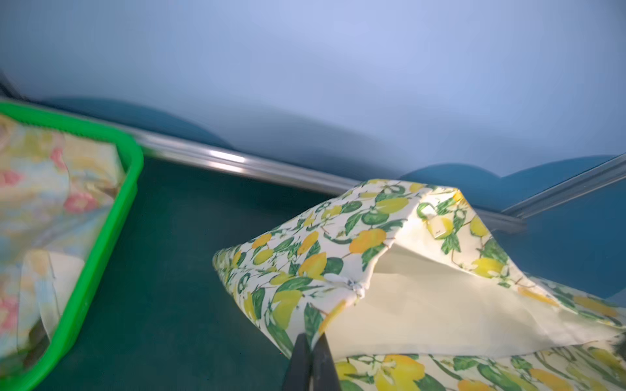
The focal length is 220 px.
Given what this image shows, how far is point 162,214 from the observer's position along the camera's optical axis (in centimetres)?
43.9

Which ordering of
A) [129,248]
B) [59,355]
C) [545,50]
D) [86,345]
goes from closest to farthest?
[59,355] → [545,50] → [86,345] → [129,248]

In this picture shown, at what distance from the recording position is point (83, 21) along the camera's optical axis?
27.6 cm

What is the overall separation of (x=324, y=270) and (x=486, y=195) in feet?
2.19

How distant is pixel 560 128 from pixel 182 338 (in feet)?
2.46

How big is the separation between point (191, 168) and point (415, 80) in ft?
1.54

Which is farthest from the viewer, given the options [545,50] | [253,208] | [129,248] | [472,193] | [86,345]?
[472,193]

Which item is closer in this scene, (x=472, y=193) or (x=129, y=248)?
(x=129, y=248)

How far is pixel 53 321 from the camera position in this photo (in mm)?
291

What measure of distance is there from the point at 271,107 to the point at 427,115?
0.901ft

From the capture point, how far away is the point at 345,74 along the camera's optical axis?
327 millimetres

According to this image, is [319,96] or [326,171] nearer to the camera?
[319,96]

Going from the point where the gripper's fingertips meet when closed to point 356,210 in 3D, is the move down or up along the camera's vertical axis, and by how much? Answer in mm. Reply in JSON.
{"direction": "up", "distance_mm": 50}

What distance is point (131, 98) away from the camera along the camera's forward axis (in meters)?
0.37

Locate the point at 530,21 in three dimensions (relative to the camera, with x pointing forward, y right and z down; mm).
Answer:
(264, 267, -213)

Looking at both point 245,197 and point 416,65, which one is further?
point 245,197

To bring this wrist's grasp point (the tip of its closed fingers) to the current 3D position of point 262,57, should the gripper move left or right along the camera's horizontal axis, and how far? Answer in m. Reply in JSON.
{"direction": "left", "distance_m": 0.065}

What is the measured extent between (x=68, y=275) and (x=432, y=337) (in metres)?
0.46

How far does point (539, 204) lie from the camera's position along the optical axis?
1.931ft

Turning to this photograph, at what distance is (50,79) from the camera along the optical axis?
34.1cm

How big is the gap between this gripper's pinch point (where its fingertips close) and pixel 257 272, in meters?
0.08

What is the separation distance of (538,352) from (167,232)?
0.56 metres

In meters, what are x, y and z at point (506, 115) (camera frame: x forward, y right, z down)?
(0.376, 0.339, -0.153)

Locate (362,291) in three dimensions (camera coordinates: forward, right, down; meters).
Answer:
(0.106, 0.026, 0.037)

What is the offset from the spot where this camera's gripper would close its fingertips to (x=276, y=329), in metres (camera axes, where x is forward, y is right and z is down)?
(0.017, -0.016, 0.006)

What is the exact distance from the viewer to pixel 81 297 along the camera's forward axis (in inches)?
10.86

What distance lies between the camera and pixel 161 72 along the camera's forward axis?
1.082 ft
